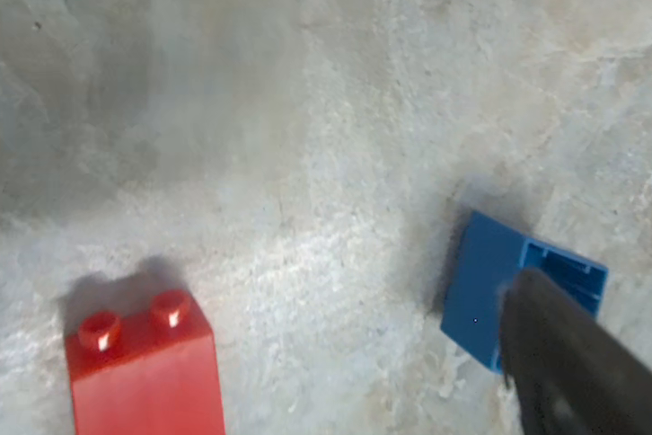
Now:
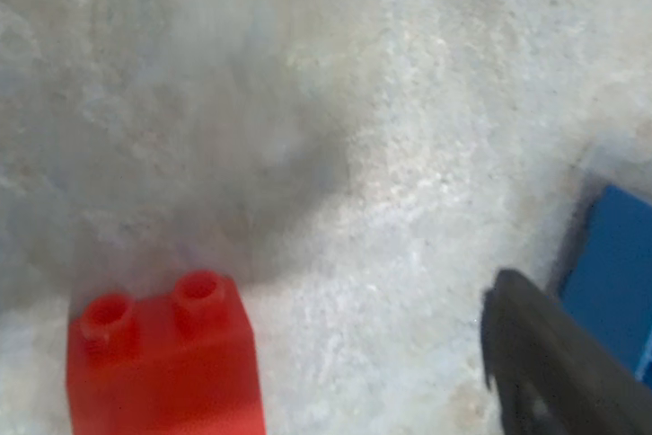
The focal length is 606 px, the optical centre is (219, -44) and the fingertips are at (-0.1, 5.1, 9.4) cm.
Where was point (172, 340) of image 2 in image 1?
[148, 350]
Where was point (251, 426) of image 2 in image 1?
[213, 423]
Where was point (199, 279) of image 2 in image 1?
[169, 299]
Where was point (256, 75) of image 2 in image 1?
[211, 132]
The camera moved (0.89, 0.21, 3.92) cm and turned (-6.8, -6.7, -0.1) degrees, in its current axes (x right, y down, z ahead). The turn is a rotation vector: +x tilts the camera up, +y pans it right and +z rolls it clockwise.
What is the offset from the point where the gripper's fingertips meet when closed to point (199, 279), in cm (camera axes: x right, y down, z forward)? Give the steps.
In image 1: (169, 299)
Lens distortion: small, but non-square pixels can throw off triangulation
Depth ≈ 11.1 cm
Right of the camera ≈ -0.4 cm
Down from the camera ≈ 5.5 cm
Offset = (right, down, depth) - fingertips = (-0.4, 5.5, 11.1) - (-0.1, 5.1, 9.4) = (-0.3, 0.4, 1.7) cm
Would the fingertips close on that exact spot? maybe
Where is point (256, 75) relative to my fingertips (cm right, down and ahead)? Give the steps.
In image 1: (211, 132)
Lens distortion: small
With the camera's turn undone = (211, 132) rotated by (6.8, 6.7, 0.1) degrees = (281, 57)
Parallax in x = 281 - 256 = 25 px
Pixels from centre = 281 - 219 = 62 px
Depth = (focal length * move right - pixels from centre * move ahead) / parallax = (606 * 0.89 - 62 * 3.92) / 25 = (539.34 - 243.04) / 25 = 296.3 / 25 = 11.9 cm
Right of the camera = (x - centre x) * depth / focal length = (256 - 219) * 11.9 / 606 = 0.7 cm
Down from the camera = (y - centre y) * depth / focal length = (75 - (-44)) * 11.9 / 606 = 2.3 cm
Offset = (right, down, depth) - fingertips = (0.7, 2.3, 11.9) - (-0.1, 5.1, 9.4) = (0.8, -2.8, 2.5) cm
Would the fingertips close on that exact spot? no
